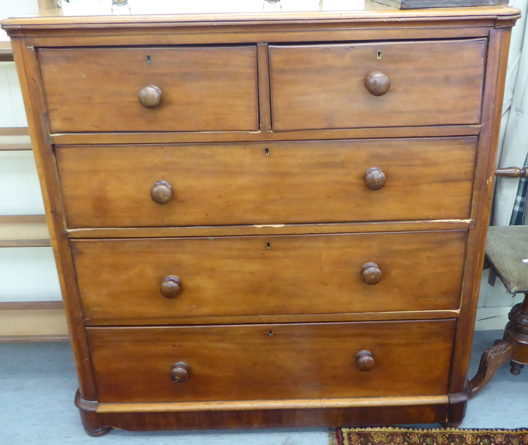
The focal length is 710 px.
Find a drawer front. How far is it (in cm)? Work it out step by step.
Pixel: (265, 181)
Endpoints: (62, 187), (471, 178)
Span in pixels = sqrt((471 - 62)^2 + (187 - 178)^2) = 409 px
Actual span: about 101.1 cm
Depth = focal length * actual span / span in pixels = 710 * 101.1 / 409 = 175.5 cm
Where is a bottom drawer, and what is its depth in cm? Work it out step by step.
Pixel: (271, 361)
Endpoints: (94, 364), (451, 356)
Span in pixels = sqrt((451 - 94)^2 + (364 - 356)^2) = 357 px
Actual span: about 96.9 cm
Depth = focal length * actual span / span in pixels = 710 * 96.9 / 357 = 192.7 cm
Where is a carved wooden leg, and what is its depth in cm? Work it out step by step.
Pixel: (491, 364)
Endpoints: (470, 398), (509, 339)
Span in pixels = sqrt((509 - 470)^2 + (398 - 339)^2) = 71 px
Actual span: about 20.9 cm
Depth = focal length * actual span / span in pixels = 710 * 20.9 / 71 = 209.0 cm
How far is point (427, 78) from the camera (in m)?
1.676
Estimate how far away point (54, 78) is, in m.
1.677
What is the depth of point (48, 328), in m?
2.197
